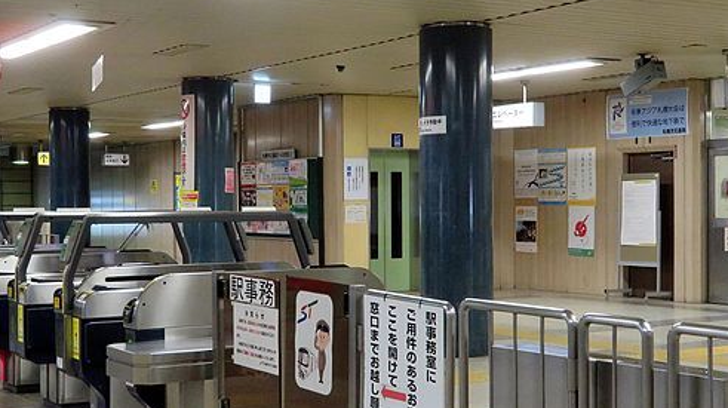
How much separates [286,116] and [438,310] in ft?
41.3

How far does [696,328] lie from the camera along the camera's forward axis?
11.4 feet

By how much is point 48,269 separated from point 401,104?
826 centimetres

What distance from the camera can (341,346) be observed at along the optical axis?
4.77 meters

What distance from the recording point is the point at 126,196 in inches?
1058

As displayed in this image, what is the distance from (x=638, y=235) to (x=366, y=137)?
394 cm

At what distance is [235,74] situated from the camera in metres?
13.3

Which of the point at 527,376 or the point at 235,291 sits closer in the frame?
the point at 527,376

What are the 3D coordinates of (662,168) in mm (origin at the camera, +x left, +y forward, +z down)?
(-3906, 14720, -466)

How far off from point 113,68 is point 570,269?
7.14 metres

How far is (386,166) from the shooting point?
635 inches

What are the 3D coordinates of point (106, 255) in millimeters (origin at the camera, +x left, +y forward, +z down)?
(1867, 7899, 375)

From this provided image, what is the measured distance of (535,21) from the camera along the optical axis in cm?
951

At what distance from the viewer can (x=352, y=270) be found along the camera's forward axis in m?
5.72

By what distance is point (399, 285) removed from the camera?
16.3 meters

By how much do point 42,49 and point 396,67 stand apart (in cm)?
405

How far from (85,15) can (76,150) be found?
923 centimetres

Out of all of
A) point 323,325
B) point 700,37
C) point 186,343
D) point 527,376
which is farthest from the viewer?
point 700,37

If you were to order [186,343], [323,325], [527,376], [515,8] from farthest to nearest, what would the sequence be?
[515,8], [186,343], [323,325], [527,376]

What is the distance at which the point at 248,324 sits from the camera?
5.36 m

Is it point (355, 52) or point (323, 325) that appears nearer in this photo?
point (323, 325)

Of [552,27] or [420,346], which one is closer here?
[420,346]

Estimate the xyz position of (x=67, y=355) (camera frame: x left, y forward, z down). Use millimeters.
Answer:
(1758, 6456, 897)
